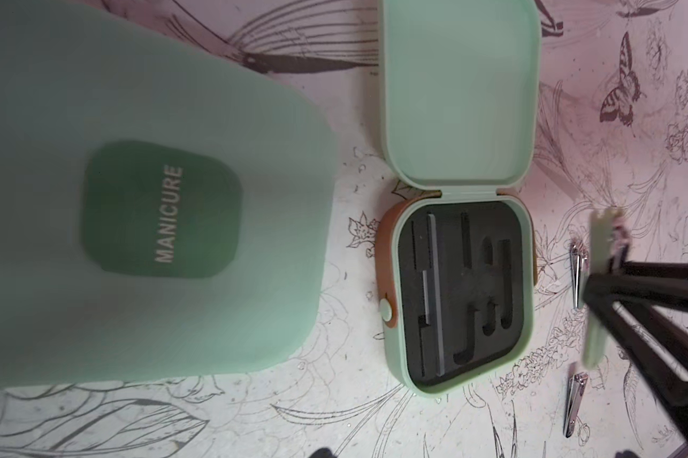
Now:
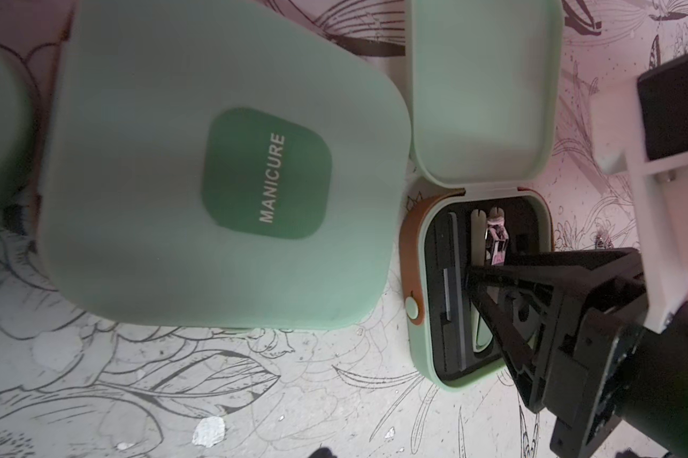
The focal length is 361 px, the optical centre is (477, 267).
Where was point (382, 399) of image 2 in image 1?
[332, 435]
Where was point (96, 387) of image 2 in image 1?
out of view
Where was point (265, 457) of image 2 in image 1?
out of view
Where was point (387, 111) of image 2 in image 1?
[307, 132]
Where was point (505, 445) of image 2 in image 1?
out of view
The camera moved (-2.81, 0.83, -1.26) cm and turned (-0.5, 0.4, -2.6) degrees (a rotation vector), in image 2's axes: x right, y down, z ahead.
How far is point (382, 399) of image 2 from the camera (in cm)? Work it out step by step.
Match in image 1: (332, 435)
Lens distortion: small, but non-square pixels can throw off triangulation
Estimated depth ≈ 20.3 cm
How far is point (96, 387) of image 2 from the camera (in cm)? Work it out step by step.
Match in image 1: out of view, so can't triangulate
Estimated depth ≈ 12.8 cm
